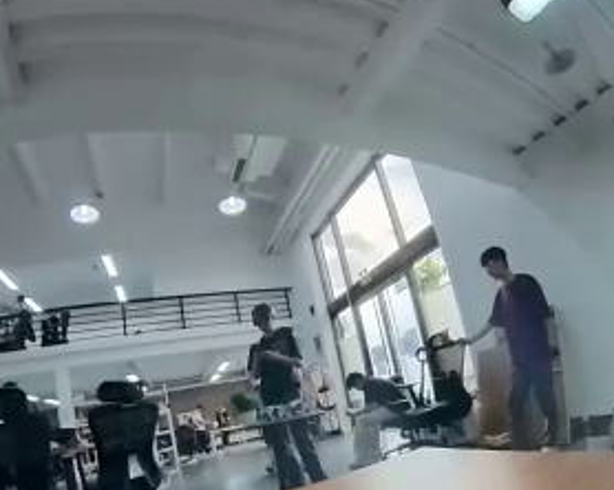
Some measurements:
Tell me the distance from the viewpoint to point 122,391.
~182 cm.
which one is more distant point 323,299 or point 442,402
Point 323,299.
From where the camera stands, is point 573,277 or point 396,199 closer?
Point 573,277.
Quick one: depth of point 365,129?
~222 cm.
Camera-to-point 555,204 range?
~268 cm.
